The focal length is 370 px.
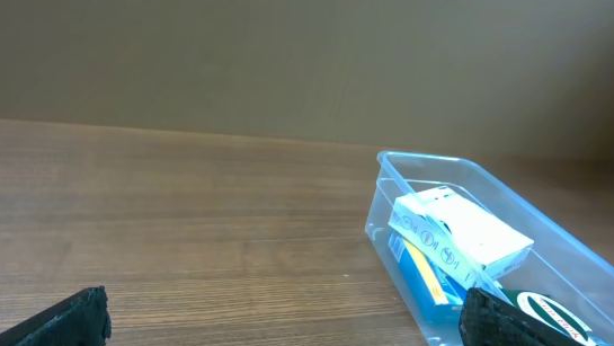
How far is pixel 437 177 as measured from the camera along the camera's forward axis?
0.441 meters

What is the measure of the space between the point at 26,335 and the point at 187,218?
34.4 cm

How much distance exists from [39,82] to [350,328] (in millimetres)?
521

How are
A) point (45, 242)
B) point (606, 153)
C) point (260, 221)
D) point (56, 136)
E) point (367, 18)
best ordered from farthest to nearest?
point (606, 153)
point (367, 18)
point (56, 136)
point (260, 221)
point (45, 242)

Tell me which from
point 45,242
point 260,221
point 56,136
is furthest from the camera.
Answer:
point 56,136

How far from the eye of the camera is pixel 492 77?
2.173 feet

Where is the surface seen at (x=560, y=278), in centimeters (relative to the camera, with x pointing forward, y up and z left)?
(33.1, -9.4, -22.3)

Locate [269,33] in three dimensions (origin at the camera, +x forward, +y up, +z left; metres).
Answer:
(0.532, 0.203, 0.055)

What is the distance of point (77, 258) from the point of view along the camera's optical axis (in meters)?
0.315

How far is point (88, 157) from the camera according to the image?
465 mm

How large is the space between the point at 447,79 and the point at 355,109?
0.168m

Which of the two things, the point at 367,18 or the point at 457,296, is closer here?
the point at 457,296

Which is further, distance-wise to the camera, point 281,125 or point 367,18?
point 281,125

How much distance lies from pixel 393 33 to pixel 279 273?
0.417m

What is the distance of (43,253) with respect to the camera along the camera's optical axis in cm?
31.3

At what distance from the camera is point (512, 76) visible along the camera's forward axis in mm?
670

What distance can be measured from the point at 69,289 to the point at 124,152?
24.7cm

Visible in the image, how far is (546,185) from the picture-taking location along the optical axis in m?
0.699

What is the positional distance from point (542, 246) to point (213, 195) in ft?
1.153

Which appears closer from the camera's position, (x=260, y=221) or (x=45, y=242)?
(x=45, y=242)

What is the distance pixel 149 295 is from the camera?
0.977 feet

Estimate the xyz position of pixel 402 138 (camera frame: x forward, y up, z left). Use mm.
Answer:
(689, 65, -176)

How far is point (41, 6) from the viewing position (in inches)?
17.60
